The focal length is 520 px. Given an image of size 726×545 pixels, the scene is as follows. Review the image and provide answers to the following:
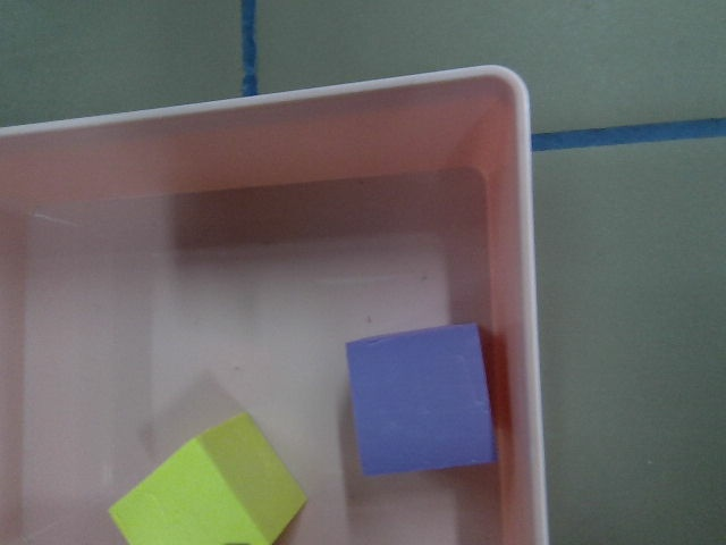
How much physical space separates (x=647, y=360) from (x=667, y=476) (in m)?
0.060

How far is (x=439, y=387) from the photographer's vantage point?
0.237 m

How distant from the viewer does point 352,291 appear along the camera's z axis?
1.013 feet

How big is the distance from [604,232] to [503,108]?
0.114m

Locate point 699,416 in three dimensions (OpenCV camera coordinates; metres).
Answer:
(0.174, 0.076, 0.272)

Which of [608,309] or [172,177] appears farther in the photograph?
[172,177]

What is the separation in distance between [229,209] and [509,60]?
0.189 metres

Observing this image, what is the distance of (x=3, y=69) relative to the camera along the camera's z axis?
14.59 inches

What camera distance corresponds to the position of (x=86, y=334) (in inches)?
13.36

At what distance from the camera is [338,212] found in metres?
0.314

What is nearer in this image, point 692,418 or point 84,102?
point 692,418

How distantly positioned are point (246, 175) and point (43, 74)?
18.5 centimetres

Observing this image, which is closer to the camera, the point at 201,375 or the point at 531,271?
the point at 531,271

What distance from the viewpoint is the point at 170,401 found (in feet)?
1.065

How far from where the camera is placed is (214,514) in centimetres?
25.1

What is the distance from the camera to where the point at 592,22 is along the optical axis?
296 mm

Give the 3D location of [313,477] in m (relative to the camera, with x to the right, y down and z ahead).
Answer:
(-0.029, 0.120, 0.304)

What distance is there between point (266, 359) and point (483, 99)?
7.56 inches

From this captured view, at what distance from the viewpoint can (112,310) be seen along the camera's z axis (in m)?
0.337

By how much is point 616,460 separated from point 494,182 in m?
0.161

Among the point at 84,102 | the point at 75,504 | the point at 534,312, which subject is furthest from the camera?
the point at 84,102

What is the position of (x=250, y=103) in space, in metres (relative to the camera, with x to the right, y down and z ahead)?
(-0.048, -0.069, 0.218)

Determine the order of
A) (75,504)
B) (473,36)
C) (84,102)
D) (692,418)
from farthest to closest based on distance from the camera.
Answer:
(84,102)
(75,504)
(473,36)
(692,418)
